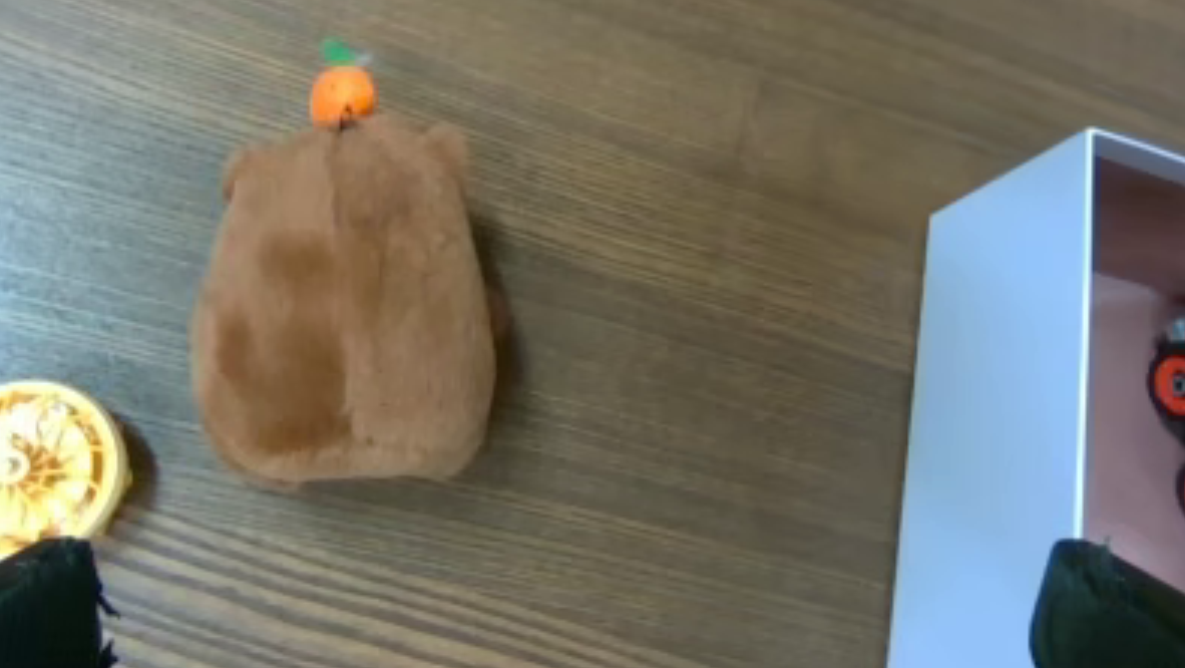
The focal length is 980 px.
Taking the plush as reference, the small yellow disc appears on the left side in the photo.
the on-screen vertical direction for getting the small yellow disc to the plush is up
